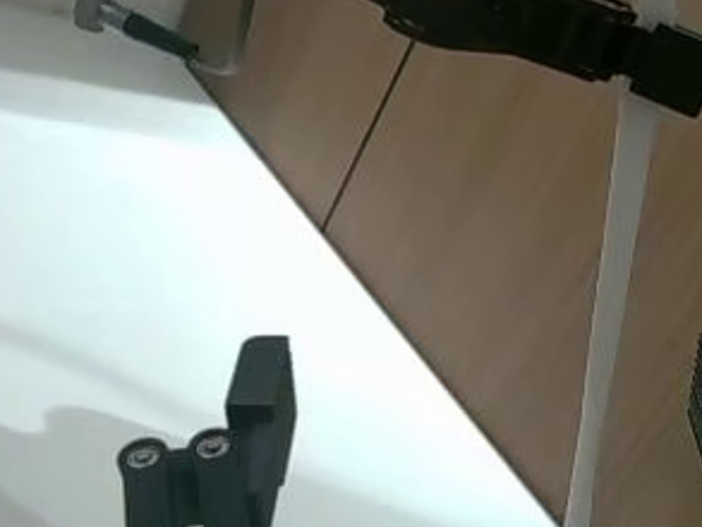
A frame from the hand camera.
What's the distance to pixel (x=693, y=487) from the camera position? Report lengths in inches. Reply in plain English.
The camera sees pixel (x=693, y=487) at a depth of 22.8 inches.

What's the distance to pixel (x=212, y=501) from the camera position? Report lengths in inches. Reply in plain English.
The camera sees pixel (x=212, y=501) at a depth of 6.0 inches.

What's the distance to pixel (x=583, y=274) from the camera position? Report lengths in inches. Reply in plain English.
The camera sees pixel (x=583, y=274) at a depth of 26.1 inches.

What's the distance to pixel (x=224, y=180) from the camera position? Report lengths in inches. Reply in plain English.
The camera sees pixel (x=224, y=180) at a depth of 34.9 inches.

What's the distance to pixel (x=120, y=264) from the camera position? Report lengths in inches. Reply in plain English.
The camera sees pixel (x=120, y=264) at a depth of 26.0 inches.

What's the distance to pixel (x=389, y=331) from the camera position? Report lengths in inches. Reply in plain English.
The camera sees pixel (x=389, y=331) at a depth of 29.5 inches.

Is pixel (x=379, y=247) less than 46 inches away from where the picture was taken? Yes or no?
Yes.

